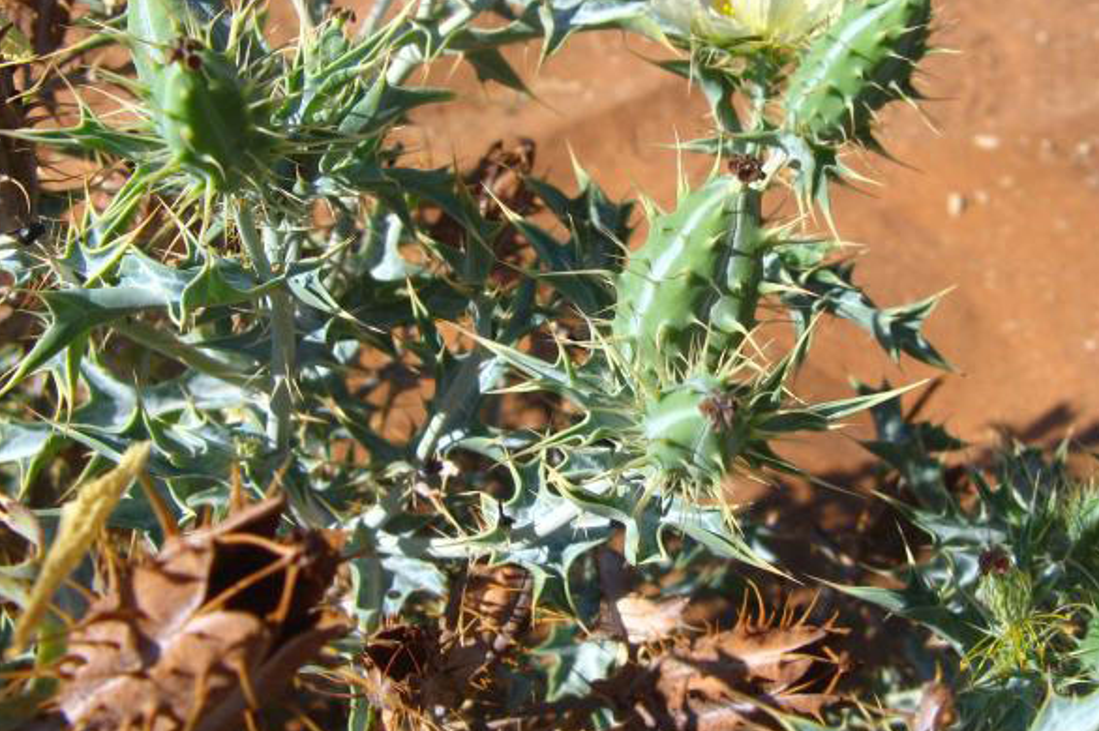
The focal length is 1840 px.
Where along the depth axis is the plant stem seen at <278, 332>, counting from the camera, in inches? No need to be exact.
~16 in
